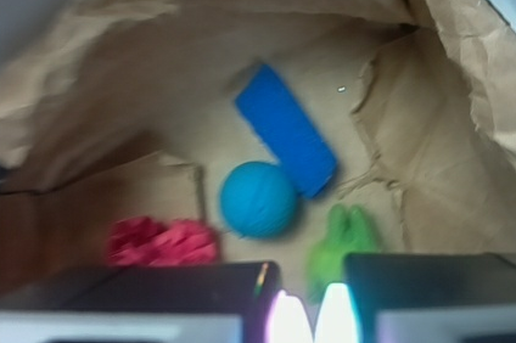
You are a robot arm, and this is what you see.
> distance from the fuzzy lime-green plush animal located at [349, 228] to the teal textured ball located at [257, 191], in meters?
0.050 m
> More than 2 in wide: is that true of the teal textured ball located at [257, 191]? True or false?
false
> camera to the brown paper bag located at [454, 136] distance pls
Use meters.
0.214 m
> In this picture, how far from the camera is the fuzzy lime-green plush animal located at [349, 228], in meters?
0.200 m
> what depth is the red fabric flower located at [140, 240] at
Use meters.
0.200 m
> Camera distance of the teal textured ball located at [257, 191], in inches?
7.6 in
